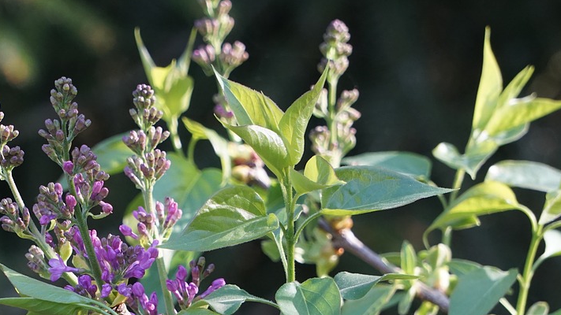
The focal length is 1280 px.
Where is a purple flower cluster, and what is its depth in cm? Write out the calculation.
Location: (107, 258)
Endpoints: (50, 259), (147, 269)
Span in the image = sqrt((147 - 50)**2 + (269 - 259)**2) = 98 px
Real span ~ 3.1 cm
Distance from the camera = focal length * real span / span in the image = 1280 * 3.1 / 98 = 40.5 cm
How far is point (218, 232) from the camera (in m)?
0.388
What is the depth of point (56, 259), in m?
0.403
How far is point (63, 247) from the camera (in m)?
0.404
